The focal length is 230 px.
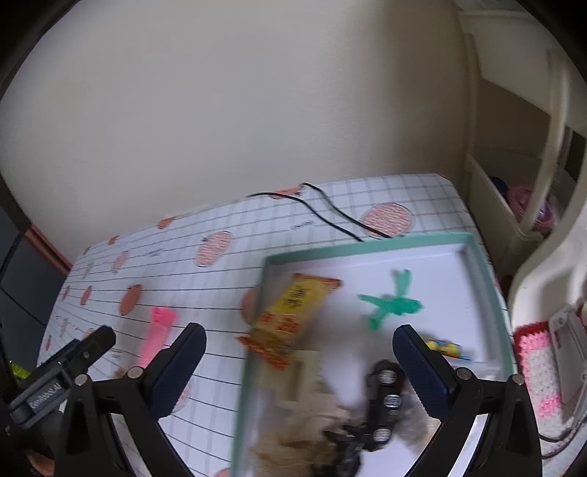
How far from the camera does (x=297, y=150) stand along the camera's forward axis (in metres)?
0.381

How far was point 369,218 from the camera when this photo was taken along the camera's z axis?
0.904ft

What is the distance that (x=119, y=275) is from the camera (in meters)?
0.404

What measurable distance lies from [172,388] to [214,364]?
0.173 meters

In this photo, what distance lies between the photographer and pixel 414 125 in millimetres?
298

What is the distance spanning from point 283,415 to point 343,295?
130mm

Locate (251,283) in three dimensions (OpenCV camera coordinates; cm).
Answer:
(-5.4, 3.4, 26.8)

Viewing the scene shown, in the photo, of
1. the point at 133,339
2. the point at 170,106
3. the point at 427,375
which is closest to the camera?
the point at 427,375

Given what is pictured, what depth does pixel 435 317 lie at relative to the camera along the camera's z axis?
170 mm

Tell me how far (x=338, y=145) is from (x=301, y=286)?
283mm

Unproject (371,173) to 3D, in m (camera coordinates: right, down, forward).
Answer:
(0.144, -0.156, 0.390)

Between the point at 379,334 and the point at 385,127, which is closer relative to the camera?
the point at 379,334

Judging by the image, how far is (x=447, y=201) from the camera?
0.820ft

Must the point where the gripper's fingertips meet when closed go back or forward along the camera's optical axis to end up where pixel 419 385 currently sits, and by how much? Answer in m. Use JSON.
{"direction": "back", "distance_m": 0.062}

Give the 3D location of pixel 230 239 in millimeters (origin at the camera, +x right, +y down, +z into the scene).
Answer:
(-101, -26, 336)

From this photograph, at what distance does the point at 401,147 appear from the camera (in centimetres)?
33.6

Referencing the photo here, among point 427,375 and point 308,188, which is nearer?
point 427,375

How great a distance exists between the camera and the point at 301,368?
160mm

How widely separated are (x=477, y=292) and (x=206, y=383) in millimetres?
293

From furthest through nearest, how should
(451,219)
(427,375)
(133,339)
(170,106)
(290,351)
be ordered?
1. (170,106)
2. (133,339)
3. (451,219)
4. (290,351)
5. (427,375)

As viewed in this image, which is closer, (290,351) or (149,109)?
(290,351)

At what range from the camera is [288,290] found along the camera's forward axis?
20.6cm

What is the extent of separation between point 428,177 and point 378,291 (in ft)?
0.712

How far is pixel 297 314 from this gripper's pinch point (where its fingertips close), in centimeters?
5.2

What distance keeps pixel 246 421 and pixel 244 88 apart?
45.8 cm

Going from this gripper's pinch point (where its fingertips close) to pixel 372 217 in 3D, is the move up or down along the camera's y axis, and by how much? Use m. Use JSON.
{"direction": "up", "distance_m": 0.086}

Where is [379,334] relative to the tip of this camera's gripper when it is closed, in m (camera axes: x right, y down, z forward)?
(0.073, 0.034, 0.052)
